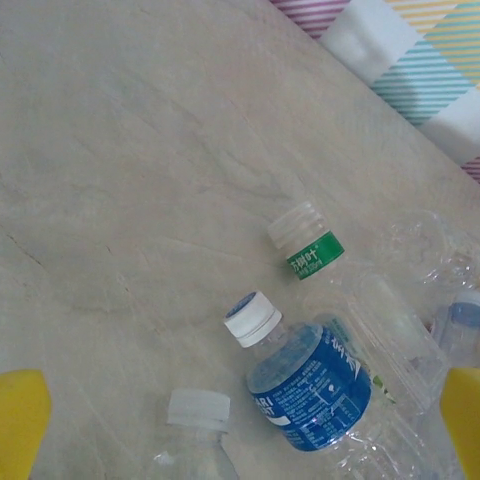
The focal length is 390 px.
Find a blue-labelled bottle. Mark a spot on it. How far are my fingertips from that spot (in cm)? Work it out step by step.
Where the fingertips would meet: pixel (244, 389), depth ≈ 9.3 cm
Blue-labelled bottle: pixel (312, 384), depth ≈ 21.3 cm
Ahead = object depth - fingertip depth = 21.3 - 9.3 = 12.0 cm
Right of the fingertips ≈ 3.8 cm
Down from the fingertips ≈ 4.3 cm
Distance = √(ahead² + right² + down²) = √(12.0² + 3.8² + 4.3²) = 13.3 cm
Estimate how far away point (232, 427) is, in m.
0.24
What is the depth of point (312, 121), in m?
0.40
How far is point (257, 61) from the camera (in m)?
0.40
